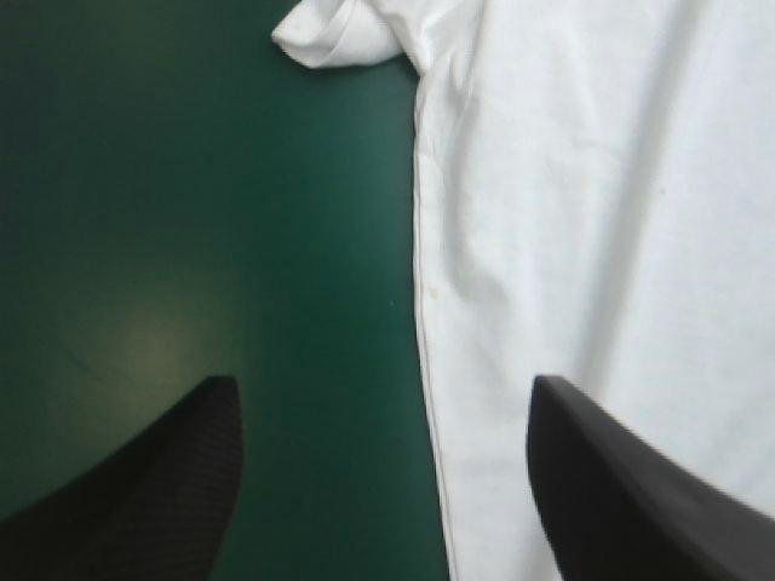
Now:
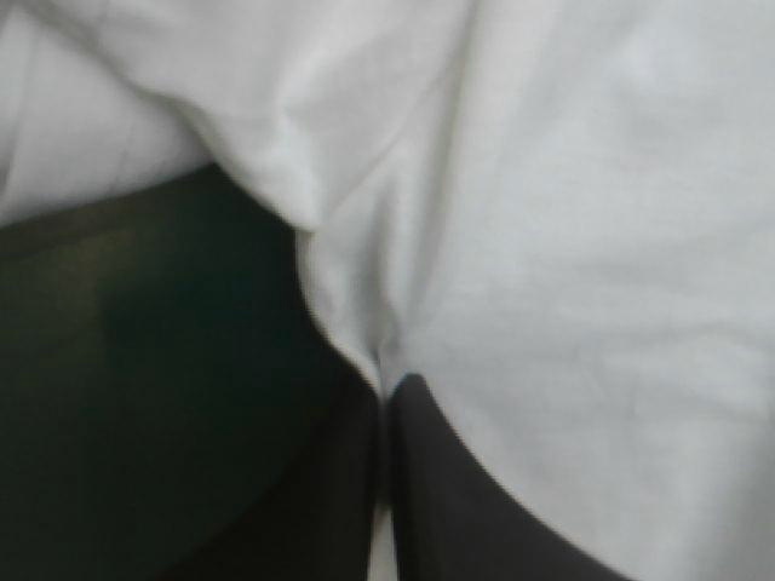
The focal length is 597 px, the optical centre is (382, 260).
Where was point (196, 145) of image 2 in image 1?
[398, 49]
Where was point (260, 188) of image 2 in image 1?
[420, 63]
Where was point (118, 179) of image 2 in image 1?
[369, 58]
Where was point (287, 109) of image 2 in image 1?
[432, 38]
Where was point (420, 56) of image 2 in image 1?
[481, 26]
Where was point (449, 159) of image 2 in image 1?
[490, 62]
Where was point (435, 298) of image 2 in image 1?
[482, 117]
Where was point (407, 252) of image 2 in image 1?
[472, 95]
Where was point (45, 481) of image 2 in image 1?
[315, 179]
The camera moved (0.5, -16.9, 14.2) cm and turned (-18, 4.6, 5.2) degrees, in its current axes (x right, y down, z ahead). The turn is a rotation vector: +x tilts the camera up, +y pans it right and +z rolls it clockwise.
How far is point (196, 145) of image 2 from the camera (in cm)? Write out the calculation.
Same point in image 1: (398, 49)
Lens distortion: small
Corrected for the turn = (398, 49) rotated by (18, -4.6, -5.2) degrees = (316, -197)
Disparity in y = -197 - 145 = -342 px
Pixels from centre = -197 - 260 = -457 px
Depth = (focal length * move down - pixels from centre * move ahead) / disparity = (597 * (-16.9) - (-457) * 14.2) / (-342) = (-10089.3 - (-6489.4)) / (-342) = -3599.9 / (-342) = 10.5 cm
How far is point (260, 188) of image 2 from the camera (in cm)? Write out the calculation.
Same point in image 1: (420, 63)
Lens distortion: small
Corrected for the turn = (420, 63) rotated by (18, -4.6, -5.2) degrees = (343, -178)
Disparity in y = -178 - 188 = -366 px
Pixels from centre = -178 - 260 = -438 px
Depth = (focal length * move down - pixels from centre * move ahead) / disparity = (597 * (-16.9) - (-438) * 14.2) / (-366) = (-10089.3 - (-6219.6)) / (-366) = -3869.7 / (-366) = 10.6 cm
